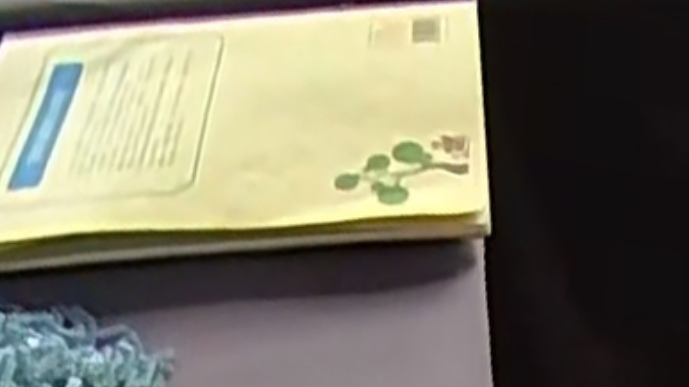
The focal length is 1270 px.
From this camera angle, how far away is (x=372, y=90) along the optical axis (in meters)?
0.502

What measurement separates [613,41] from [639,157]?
0.080 metres

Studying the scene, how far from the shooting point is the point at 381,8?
0.555m

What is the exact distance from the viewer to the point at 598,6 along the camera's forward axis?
56.6 cm

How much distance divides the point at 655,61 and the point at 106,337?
288 mm

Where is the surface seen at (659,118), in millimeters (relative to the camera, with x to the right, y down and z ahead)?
(154, -37, 609)

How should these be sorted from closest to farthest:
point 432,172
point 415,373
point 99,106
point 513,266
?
1. point 415,373
2. point 432,172
3. point 99,106
4. point 513,266

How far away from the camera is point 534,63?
0.596 m

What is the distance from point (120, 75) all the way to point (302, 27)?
0.259ft

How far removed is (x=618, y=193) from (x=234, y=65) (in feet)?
0.752

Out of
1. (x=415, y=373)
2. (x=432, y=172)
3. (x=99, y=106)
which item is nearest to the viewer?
(x=415, y=373)

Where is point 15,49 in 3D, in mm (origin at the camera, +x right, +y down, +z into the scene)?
(-145, -64, 578)

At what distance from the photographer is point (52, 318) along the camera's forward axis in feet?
1.490

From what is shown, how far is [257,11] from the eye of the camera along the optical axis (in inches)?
22.29

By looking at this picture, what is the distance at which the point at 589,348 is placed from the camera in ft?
2.604

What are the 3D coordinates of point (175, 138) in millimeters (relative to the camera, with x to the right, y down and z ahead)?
(-65, -21, 497)

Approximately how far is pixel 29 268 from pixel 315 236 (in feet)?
0.347

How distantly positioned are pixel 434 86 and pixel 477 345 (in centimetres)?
12.0

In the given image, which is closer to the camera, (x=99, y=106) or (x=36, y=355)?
(x=36, y=355)

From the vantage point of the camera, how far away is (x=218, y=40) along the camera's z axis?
0.549 meters

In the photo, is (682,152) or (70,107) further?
(682,152)

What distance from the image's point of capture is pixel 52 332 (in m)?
0.443

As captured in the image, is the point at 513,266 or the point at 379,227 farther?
the point at 513,266
